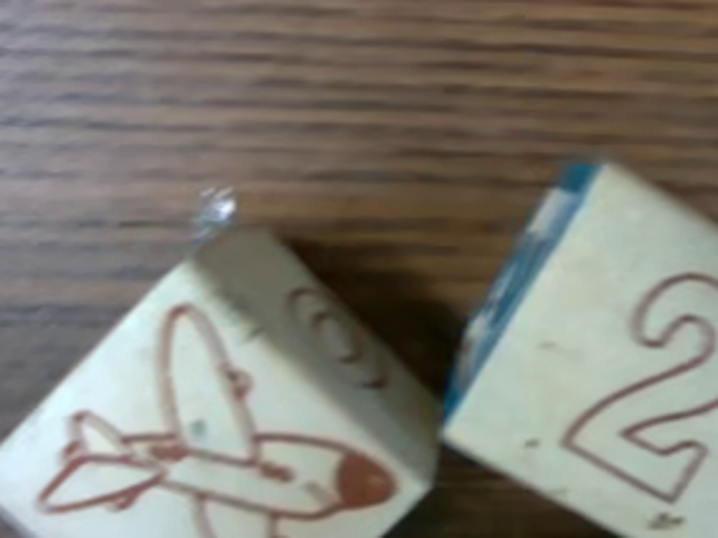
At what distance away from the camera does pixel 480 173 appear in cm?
10.0

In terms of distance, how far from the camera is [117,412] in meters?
0.077

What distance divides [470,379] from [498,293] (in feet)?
0.063

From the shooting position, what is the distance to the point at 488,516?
0.105 meters

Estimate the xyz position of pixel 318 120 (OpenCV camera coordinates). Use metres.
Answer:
(-0.004, -0.018, 0.102)

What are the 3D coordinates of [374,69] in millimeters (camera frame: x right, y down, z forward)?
(2, -24, 100)

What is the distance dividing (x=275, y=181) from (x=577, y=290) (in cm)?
4.5

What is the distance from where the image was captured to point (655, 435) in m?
0.071

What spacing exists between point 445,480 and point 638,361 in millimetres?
42

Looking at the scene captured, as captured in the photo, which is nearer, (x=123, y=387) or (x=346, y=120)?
(x=123, y=387)

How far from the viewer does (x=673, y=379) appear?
0.231ft

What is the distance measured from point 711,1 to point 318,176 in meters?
0.052

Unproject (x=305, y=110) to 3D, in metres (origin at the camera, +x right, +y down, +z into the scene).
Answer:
(-0.006, -0.019, 0.102)

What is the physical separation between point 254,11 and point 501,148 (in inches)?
1.29

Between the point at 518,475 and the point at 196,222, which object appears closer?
the point at 518,475

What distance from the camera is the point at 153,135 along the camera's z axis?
10.4cm

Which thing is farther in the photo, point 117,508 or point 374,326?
point 374,326

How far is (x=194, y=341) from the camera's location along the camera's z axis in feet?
0.247

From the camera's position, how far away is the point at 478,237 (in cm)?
10.1

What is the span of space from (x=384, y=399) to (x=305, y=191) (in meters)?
0.031

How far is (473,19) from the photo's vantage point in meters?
0.098
